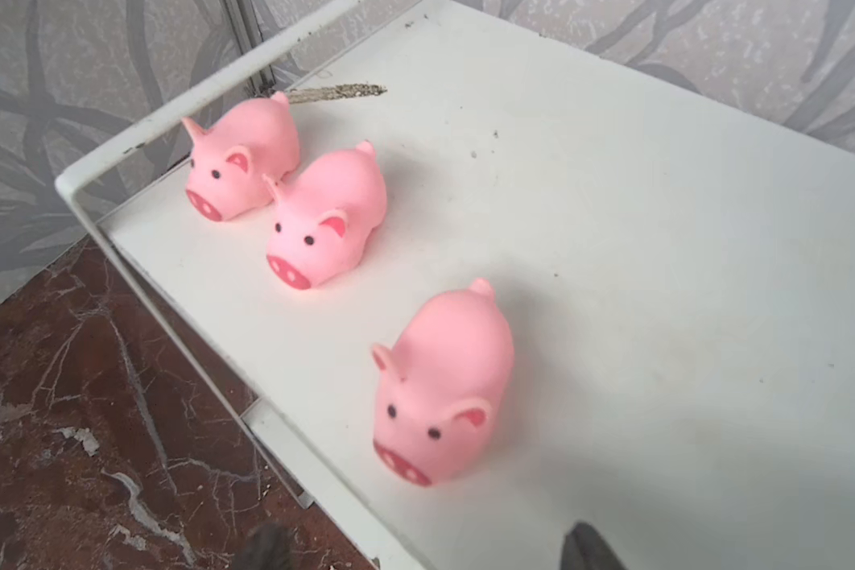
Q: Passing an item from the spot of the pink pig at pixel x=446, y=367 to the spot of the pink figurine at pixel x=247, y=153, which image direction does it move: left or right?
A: left
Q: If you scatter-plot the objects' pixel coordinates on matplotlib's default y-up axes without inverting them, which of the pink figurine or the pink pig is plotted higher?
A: the pink pig
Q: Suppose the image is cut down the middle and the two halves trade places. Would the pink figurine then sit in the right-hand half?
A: yes
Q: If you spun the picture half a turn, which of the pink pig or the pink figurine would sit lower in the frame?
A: the pink figurine
